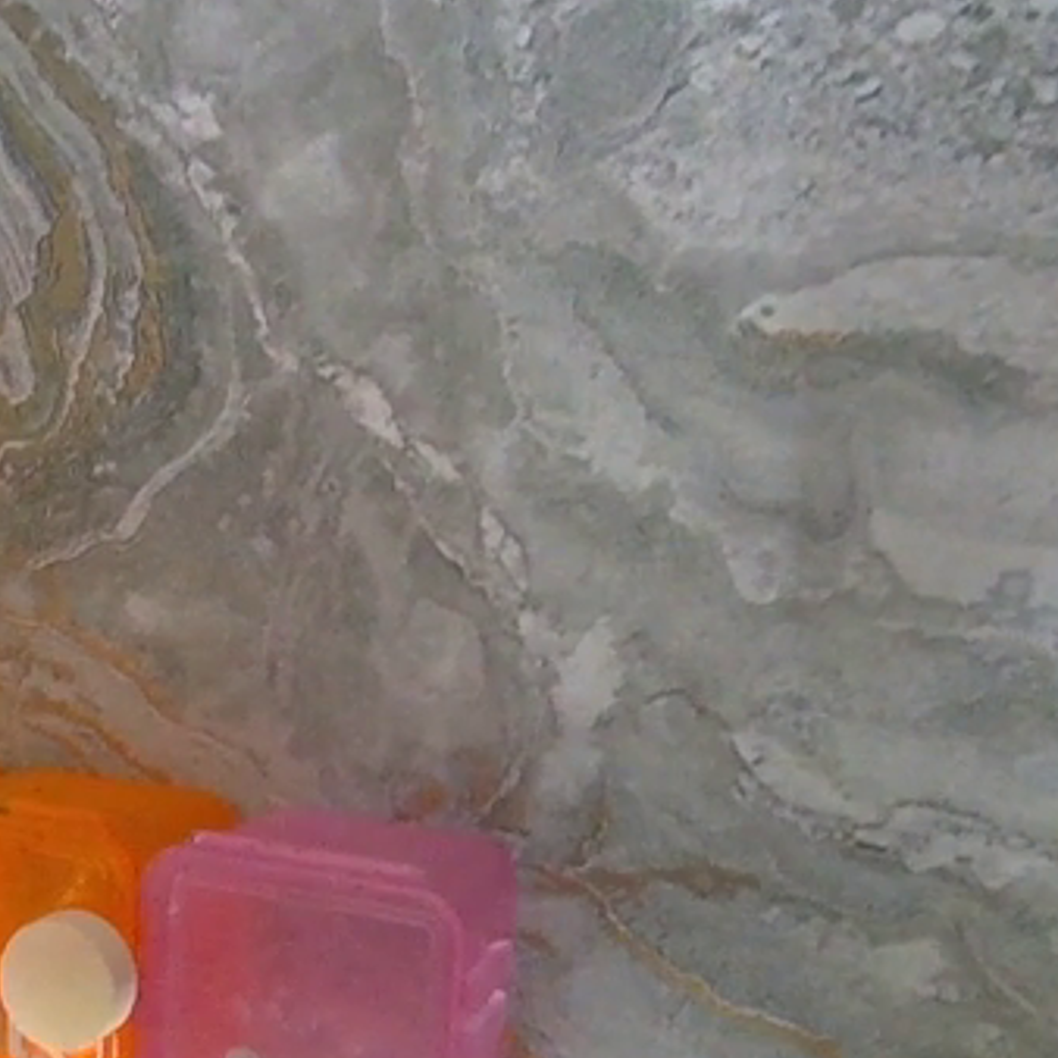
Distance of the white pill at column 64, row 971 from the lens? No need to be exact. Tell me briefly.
About 10 cm.
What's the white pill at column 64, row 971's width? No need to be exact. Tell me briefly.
Just about 1 cm.
